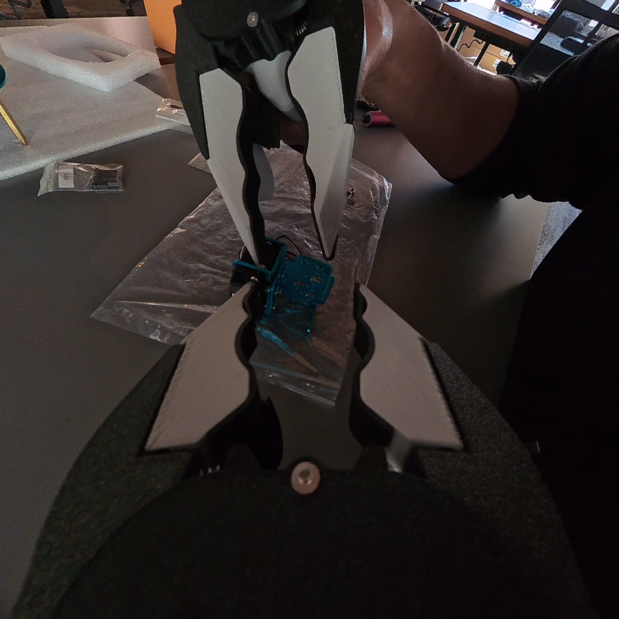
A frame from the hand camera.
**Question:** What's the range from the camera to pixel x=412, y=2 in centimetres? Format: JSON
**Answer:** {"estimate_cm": 189.6}

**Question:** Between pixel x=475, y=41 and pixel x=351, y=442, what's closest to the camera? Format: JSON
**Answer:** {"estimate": "pixel x=351, y=442"}

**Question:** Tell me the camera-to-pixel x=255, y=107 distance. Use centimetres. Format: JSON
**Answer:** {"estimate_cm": 14.4}

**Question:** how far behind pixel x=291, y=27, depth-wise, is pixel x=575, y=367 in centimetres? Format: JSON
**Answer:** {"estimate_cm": 3.9}

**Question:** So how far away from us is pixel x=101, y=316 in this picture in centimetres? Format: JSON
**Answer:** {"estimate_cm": 17.6}

